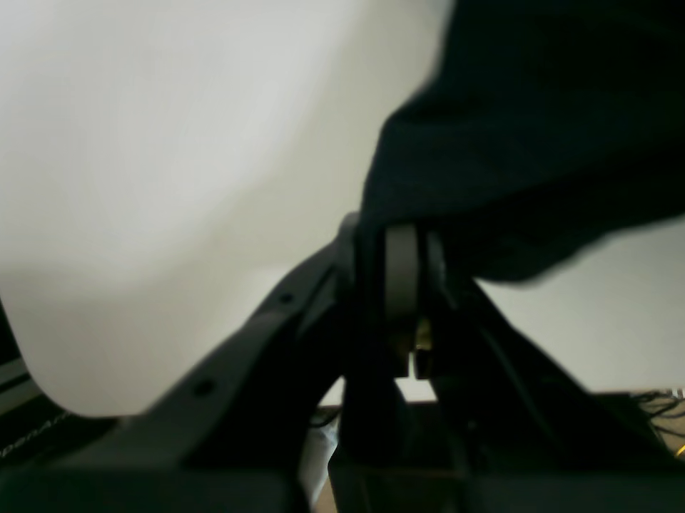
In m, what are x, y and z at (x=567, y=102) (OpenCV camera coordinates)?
(0.086, -0.059, 0.140)

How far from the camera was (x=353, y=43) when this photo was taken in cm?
18.8

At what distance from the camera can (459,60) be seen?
0.150 m

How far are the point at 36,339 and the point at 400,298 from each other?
34.4cm

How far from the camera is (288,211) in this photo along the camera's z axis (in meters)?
0.223

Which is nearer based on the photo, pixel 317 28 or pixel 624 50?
pixel 624 50

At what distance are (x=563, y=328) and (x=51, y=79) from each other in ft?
1.107

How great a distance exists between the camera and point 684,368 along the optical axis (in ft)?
0.510

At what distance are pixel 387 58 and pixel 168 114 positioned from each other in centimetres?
13.7

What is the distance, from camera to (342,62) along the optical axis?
0.192 meters

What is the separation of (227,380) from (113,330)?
27.0 centimetres

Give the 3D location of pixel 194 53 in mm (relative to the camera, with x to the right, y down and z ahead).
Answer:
(-81, -113, 226)

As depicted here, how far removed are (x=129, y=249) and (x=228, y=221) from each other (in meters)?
0.082

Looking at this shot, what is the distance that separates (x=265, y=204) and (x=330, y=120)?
0.061 metres

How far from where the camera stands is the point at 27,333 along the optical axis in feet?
1.072

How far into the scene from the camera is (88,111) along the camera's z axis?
0.863 feet

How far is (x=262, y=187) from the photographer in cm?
22.7

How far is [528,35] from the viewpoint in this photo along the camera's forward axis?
5.62 inches

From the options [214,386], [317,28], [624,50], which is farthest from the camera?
[317,28]

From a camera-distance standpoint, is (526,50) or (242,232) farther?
(242,232)

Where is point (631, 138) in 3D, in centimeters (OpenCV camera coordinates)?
(10.7, -4.4, 13.3)

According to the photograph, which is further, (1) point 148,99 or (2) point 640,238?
(1) point 148,99

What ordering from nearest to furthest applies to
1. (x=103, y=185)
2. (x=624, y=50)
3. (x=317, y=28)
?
(x=624, y=50)
(x=317, y=28)
(x=103, y=185)
